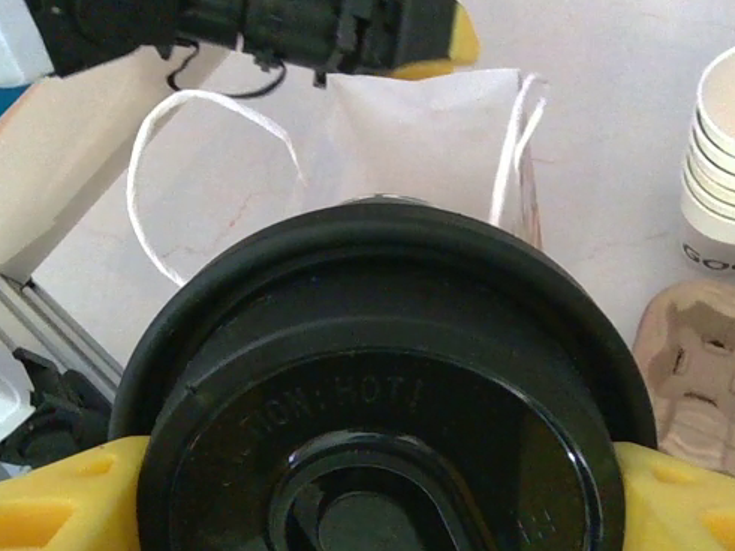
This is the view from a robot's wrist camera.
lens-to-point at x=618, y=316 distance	19.5 inches
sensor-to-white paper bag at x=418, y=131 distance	12.9 inches
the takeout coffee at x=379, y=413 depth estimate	2.9 inches
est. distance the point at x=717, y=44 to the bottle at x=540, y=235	no bottle in this image
